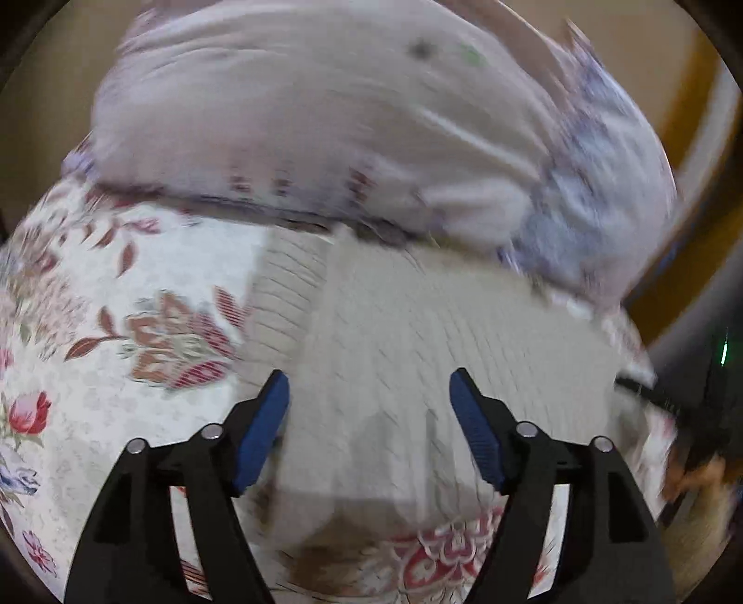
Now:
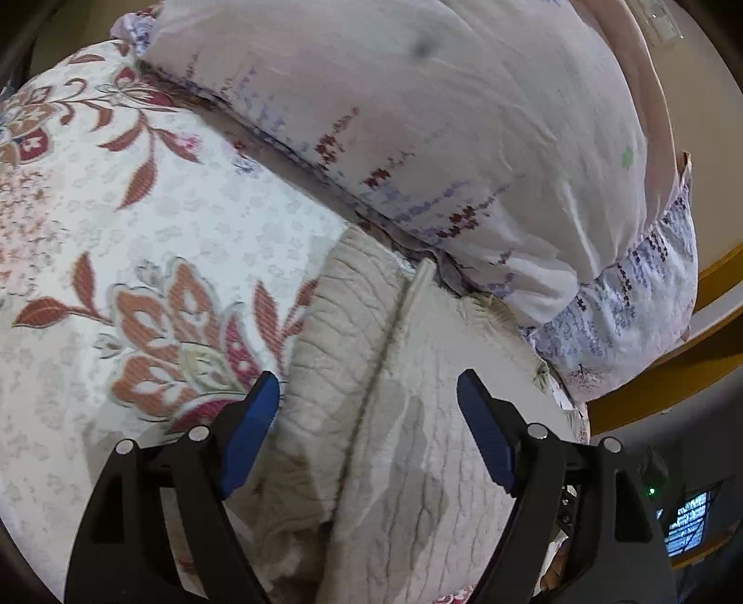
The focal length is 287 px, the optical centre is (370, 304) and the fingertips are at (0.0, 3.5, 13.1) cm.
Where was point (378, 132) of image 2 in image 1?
[262, 155]
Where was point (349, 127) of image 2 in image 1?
[247, 163]
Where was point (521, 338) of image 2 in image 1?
[495, 263]
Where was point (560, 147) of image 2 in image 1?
[391, 85]
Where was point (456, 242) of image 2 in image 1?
[370, 204]
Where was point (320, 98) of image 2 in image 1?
[215, 155]
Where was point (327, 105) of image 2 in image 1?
[220, 157]
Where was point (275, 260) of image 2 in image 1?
[226, 271]
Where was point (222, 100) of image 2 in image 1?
[160, 188]
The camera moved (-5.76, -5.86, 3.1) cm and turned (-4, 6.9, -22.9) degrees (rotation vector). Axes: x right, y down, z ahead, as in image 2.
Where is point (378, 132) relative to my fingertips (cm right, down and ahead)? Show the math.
Same point in image 1: (262, 155)
Lens distortion: too large to triangulate
Depth ≈ 14.5 cm
Right of the camera ≈ 0.5 cm
Down from the camera ≈ -10.0 cm
From the fingertips = (right, down, depth) - fingertips = (0.5, -10.0, 14.5) - (0.0, 3.5, 13.1) = (0.5, -13.5, 1.4) cm
Between the fingers? no
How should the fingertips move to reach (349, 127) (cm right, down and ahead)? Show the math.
Same point in image 1: (247, 163)
Lens distortion: too large to triangulate
Depth ≈ 14.4 cm
Right of the camera ≈ -1.2 cm
Down from the camera ≈ -10.4 cm
From the fingertips = (right, down, depth) - fingertips = (-1.2, -10.4, 14.4) - (0.0, 3.5, 13.1) = (-1.2, -13.9, 1.3) cm
Between the fingers? no
